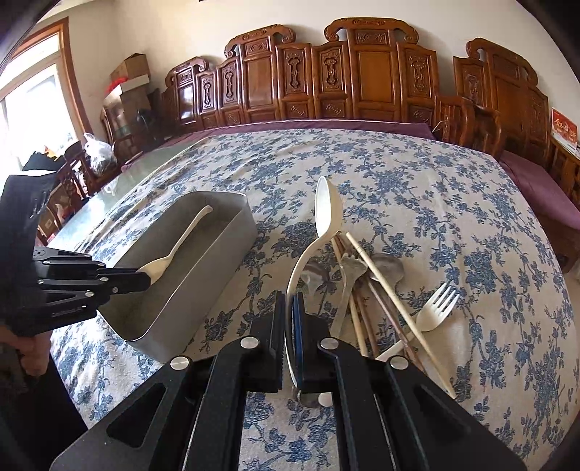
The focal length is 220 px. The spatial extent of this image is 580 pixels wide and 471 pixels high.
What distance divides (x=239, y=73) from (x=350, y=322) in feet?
5.25

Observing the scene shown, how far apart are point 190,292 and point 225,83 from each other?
5.270 ft

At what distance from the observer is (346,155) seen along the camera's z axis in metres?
0.43

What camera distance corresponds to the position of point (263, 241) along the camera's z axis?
27.9 cm

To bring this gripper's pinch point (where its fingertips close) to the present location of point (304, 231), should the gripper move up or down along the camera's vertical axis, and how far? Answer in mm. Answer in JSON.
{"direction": "up", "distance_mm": 53}

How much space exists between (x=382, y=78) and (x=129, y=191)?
125.1 cm

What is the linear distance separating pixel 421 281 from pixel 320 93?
4.043ft

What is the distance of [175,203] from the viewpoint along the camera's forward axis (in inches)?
11.19

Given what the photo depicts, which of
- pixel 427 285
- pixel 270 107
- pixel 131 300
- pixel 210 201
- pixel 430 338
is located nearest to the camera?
pixel 430 338

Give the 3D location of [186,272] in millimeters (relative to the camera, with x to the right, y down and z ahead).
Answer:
(-129, 35, 259)

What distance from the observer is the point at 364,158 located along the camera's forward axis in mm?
413

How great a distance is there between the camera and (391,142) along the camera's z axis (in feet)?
1.53

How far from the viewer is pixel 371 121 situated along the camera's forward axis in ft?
3.22

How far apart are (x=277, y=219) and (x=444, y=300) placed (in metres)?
0.23

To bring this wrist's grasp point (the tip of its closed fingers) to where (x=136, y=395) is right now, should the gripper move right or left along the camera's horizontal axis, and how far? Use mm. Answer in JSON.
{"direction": "left", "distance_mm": 50}

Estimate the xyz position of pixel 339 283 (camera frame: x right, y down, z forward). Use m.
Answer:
(0.050, 0.038, 0.217)

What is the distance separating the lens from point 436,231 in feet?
0.80

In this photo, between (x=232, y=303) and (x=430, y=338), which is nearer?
(x=430, y=338)

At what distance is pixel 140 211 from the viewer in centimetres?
41.9

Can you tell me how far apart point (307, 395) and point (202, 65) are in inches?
75.49

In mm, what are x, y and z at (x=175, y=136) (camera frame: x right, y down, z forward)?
(-970, -933, 1584)

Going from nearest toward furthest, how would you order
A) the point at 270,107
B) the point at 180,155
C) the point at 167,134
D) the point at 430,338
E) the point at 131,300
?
1. the point at 430,338
2. the point at 131,300
3. the point at 180,155
4. the point at 270,107
5. the point at 167,134

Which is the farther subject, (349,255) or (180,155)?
(180,155)

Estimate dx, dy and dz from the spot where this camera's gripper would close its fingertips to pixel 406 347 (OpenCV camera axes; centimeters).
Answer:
(9.7, 4.9, 2.4)

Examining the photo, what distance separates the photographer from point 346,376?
0.202 feet

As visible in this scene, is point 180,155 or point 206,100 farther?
point 206,100

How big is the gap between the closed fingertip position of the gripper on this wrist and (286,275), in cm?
10.5
